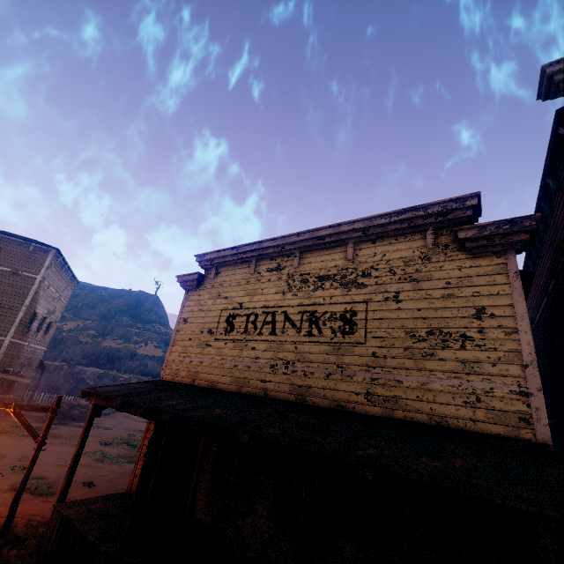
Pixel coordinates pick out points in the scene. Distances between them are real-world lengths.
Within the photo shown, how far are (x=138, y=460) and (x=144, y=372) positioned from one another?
3329 centimetres

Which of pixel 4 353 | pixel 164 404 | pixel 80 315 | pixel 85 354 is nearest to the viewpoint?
pixel 164 404

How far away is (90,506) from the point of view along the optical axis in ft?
23.9

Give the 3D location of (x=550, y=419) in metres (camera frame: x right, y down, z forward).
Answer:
(11.27, 5.79, 11.84)

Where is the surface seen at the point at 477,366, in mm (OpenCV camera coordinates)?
(3556, 1533, 5137)

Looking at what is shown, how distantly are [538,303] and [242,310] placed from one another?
12.2 meters

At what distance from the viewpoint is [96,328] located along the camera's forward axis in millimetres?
46219

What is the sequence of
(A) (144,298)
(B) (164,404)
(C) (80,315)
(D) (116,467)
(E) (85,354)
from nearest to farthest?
(B) (164,404) → (D) (116,467) → (E) (85,354) → (C) (80,315) → (A) (144,298)

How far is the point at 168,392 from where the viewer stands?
763cm

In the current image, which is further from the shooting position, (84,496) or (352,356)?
(84,496)

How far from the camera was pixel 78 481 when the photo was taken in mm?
11328

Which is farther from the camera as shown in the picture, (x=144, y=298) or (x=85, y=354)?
(x=144, y=298)

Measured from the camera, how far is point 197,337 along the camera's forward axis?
9.62 m

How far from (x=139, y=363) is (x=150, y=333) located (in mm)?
12349

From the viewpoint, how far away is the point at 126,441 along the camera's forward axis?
735 inches

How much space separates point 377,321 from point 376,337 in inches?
14.6

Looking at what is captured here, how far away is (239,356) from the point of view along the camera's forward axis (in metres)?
8.29

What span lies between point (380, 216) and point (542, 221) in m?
6.62

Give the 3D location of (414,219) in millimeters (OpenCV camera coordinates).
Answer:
(3160, -1480, 6719)

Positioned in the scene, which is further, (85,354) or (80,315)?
(80,315)

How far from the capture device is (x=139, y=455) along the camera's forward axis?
8.91 metres

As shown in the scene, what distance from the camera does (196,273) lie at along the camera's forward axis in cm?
1053

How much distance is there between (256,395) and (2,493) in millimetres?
9826
